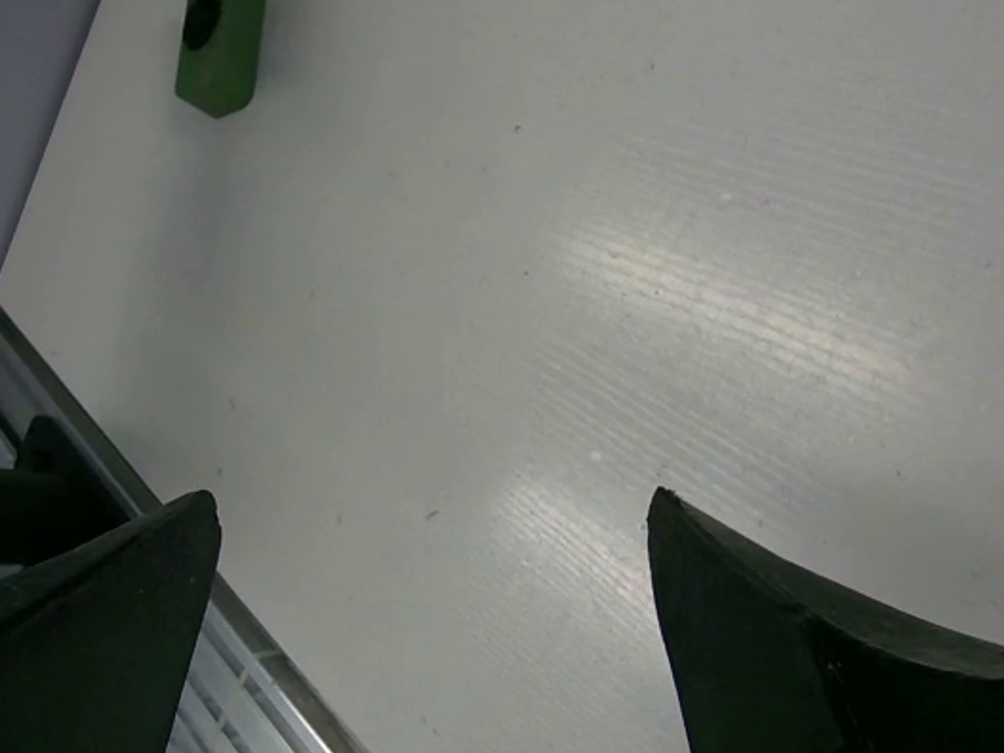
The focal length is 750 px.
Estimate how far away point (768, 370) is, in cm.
25.6
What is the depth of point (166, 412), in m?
0.48
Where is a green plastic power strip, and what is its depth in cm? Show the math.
Location: (221, 35)
Endpoints: (184, 33), (259, 43)
Apparent span = sqrt((259 - 184)^2 + (43 - 33)^2) = 76 px
Real span ≈ 4.9 cm
Distance = focal length * real span / apparent span = 750 * 4.9 / 76 = 48.4 cm
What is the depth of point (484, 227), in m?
0.34
